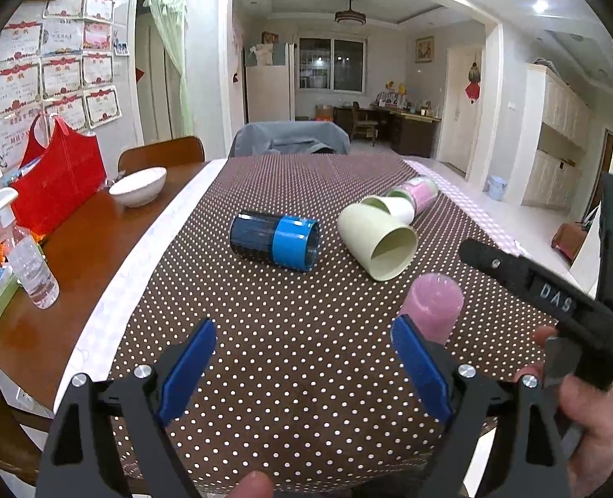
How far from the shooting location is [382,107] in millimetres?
4036

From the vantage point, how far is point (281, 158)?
2.470 feet

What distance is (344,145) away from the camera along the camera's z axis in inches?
39.21

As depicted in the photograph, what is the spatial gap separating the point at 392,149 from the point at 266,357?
429.5 centimetres

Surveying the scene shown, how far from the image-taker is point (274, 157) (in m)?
0.773

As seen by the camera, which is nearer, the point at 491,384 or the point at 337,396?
the point at 491,384

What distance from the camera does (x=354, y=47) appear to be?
11.889 feet

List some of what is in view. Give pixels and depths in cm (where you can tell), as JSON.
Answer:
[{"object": "white bowl", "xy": [138, 185]}, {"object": "blue cup", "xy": [274, 246], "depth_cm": 30.5}, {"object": "pale green cup", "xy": [378, 240], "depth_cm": 27.7}]

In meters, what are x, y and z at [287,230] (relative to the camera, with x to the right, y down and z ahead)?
(-0.023, -0.023, 0.303)

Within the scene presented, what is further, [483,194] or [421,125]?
[421,125]

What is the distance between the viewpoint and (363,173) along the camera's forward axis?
2.134ft

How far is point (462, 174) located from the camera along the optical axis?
3.081 metres

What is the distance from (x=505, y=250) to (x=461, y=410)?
47.6cm

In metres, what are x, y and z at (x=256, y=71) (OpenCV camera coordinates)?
(-0.725, -2.623, 2.947)

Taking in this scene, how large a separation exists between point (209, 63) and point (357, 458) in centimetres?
259.9

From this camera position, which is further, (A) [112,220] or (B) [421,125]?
(B) [421,125]

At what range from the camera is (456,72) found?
2.616 metres

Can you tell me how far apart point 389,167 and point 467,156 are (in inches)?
134.87
